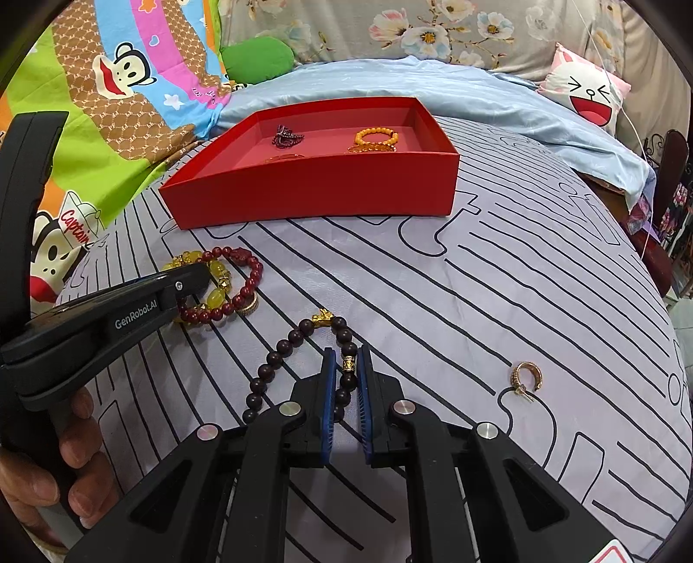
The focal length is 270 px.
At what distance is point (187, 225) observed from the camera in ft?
0.683

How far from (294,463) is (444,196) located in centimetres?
17.5

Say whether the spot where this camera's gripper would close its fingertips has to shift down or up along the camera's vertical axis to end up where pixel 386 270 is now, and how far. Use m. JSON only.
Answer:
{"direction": "up", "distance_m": 0.049}

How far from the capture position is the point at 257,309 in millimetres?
152

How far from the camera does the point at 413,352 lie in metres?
0.126

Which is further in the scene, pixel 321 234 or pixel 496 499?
pixel 321 234

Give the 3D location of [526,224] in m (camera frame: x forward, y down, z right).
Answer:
(0.175, -0.053, 0.142)

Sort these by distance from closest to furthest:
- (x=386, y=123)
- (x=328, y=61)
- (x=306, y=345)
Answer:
(x=306, y=345)
(x=386, y=123)
(x=328, y=61)

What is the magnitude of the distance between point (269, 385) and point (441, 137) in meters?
0.215

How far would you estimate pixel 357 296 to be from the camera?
0.151m

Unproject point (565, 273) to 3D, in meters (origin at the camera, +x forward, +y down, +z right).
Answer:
(0.142, -0.013, 0.153)

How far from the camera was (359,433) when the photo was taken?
4.10 inches

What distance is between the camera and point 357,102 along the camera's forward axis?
1.006 ft

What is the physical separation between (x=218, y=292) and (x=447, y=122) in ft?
1.325

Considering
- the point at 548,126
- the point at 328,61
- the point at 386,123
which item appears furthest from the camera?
the point at 328,61

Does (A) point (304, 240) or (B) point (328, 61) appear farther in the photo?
(B) point (328, 61)

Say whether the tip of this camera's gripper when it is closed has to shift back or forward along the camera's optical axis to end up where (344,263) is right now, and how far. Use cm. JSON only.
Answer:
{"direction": "forward", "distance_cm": 3.8}

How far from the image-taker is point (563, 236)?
0.163 meters

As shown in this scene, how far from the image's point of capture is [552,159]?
0.887ft

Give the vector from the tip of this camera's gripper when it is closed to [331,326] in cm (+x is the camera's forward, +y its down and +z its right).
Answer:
(0.9, -1.8, -1.0)

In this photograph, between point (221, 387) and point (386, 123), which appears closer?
point (221, 387)

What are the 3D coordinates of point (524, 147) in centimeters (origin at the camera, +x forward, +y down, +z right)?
(28.5, -20.8, 25.5)

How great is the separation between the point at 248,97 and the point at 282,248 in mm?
607

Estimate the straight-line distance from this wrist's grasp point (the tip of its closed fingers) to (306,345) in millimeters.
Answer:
24

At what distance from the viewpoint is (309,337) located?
0.450 ft

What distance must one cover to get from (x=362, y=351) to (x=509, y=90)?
96.7cm

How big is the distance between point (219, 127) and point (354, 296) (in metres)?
0.600
